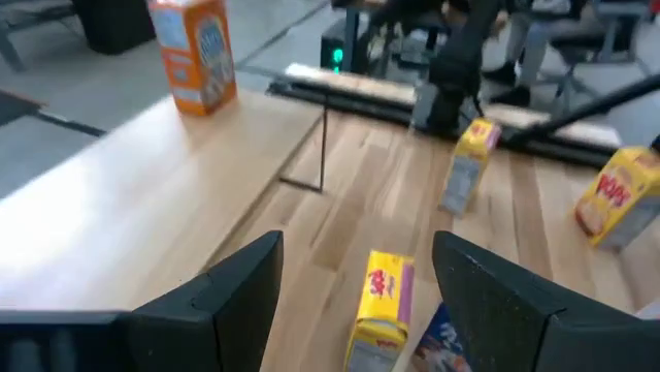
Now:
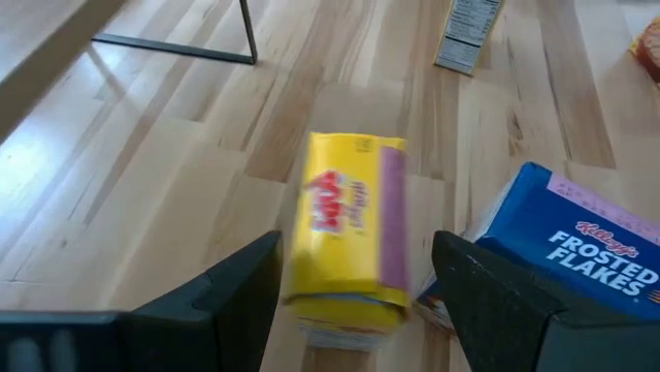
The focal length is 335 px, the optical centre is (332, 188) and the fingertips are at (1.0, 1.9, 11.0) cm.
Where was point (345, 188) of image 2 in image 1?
[386, 278]
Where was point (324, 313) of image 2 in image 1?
[369, 330]
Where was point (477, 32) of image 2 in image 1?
[464, 193]
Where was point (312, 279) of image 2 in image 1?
[367, 313]
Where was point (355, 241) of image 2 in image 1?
[388, 300]
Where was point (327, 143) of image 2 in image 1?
[378, 254]
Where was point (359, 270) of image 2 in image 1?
[389, 312]
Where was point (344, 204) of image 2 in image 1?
[385, 284]
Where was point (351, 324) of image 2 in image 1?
[381, 338]
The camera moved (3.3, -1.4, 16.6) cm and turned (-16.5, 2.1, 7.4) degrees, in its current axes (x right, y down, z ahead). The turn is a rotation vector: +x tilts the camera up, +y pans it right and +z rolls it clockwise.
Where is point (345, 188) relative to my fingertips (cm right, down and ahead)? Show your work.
In image 1: (386, 278)
Lens distortion: small
Corrected for the turn = (386, 278) rotated by (16.5, -2.1, -7.4) degrees = (377, 173)
Disparity in x = 377 − 345 = 32 px
Pixels from centre = 377 − 332 = 45 px
Depth = (focal length × move right − pixels from centre × move ahead) ÷ disparity = (335 × 3.3 − 45 × 16.6) ÷ 32 = (1105.5 − 747) ÷ 32 = 358.5 ÷ 32 = 11.2 cm
Right of the camera = (x − centre x) × depth ÷ focal length = (345 − 332) × 11.2 ÷ 335 = 0.4 cm
Down from the camera = (y − centre y) × depth ÷ focal length = (188 − 188) × 11.2 ÷ 335 = 0.0 cm
From the fingertips = (right, down, depth) − fingertips = (0.4, 0.0, 11.2) − (1.0, 1.9, 11.0) = (-0.6, -1.9, 0.2) cm
Is that point where the fingertips would close? maybe
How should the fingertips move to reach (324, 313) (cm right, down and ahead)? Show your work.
In image 1: (369, 330)
Lens distortion: small
Corrected for the turn = (369, 330) rotated by (16.5, -2.1, -7.4) degrees = (365, 221)
Disparity in y = 221 − 313 = -92 px
Pixels from centre = 221 − 188 = 33 px
Depth = (focal length × move down − pixels from centre × move ahead) ÷ disparity = (335 × (-1.4) − 33 × 16.6) ÷ (-92) = (-469 − 547.8) ÷ (-92) = -1016.8 ÷ (-92) = 11.1 cm
Right of the camera = (x − centre x) × depth ÷ focal length = (324 − 332) × 11.1 ÷ 335 = -0.3 cm
Down from the camera = (y − centre y) × depth ÷ focal length = (313 − 188) × 11.1 ÷ 335 = 4.1 cm
From the fingertips = (right, down, depth) − fingertips = (-0.3, 4.1, 11.1) − (1.0, 1.9, 11.0) = (-1.3, 2.2, 0.1) cm
Is that point where the fingertips would close? no
